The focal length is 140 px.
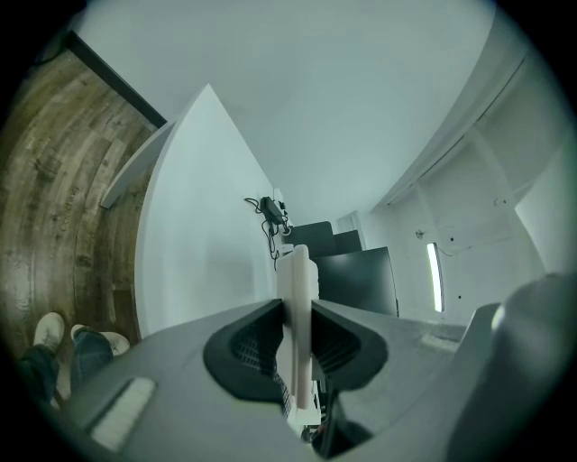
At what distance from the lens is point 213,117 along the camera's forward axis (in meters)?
0.210

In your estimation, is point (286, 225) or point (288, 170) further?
point (288, 170)

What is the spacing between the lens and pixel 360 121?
2.657 feet

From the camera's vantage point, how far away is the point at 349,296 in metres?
0.395

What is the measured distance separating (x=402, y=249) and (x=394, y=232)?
0.423 meters

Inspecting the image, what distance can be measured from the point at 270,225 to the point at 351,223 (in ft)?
9.026

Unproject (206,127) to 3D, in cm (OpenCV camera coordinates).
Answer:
(-15.3, -19.2, 19.3)

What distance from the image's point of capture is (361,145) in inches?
41.47

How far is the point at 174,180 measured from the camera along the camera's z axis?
5.17 inches

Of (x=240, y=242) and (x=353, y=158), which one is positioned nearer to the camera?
(x=240, y=242)

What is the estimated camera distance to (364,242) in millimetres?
2518

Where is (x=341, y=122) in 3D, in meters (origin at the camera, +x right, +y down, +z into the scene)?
(0.389, -0.818, 0.823)

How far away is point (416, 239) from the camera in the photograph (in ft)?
7.252

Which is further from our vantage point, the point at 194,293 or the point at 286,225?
the point at 286,225

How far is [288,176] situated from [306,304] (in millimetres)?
1423

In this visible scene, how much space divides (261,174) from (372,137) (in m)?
1.159

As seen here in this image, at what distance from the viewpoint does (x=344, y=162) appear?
126.6 cm

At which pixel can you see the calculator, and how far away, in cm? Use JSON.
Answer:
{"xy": [297, 281], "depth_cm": 9.2}
